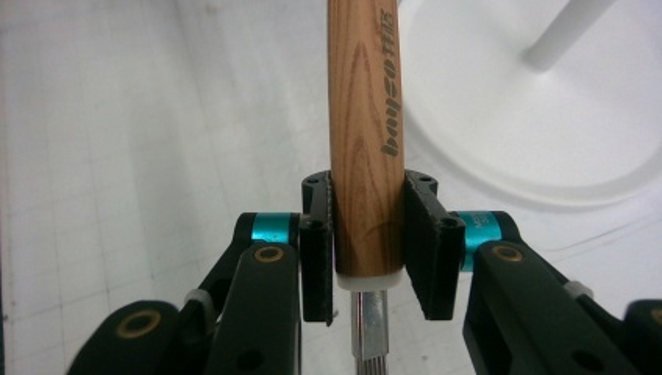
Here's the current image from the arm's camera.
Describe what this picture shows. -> A black robotic gripper with teal accents grips a wood-grain handle with a metal shaft above a pale surface, with a round white base at the upper right.
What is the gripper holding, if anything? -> It is holding a tool by its brown wood-grain handle.
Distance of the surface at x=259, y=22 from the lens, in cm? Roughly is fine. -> 24
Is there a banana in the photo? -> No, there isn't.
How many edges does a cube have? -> Twelve edges
